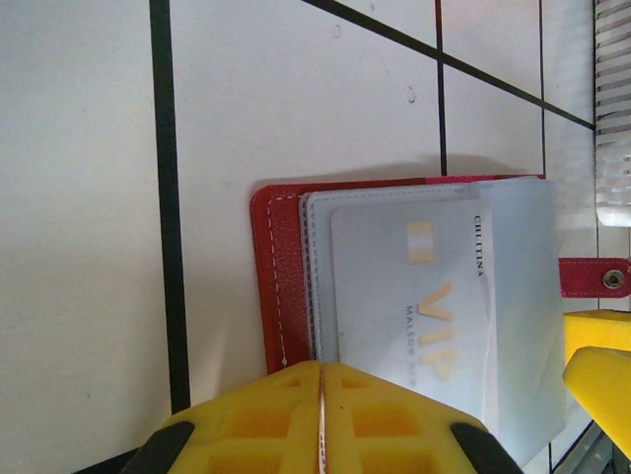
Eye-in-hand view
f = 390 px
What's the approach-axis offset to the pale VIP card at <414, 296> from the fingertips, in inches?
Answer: Approx. 0.7in.
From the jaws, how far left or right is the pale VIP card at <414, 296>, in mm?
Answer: Probably 25mm to the right.
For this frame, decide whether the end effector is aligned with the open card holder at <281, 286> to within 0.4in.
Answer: no
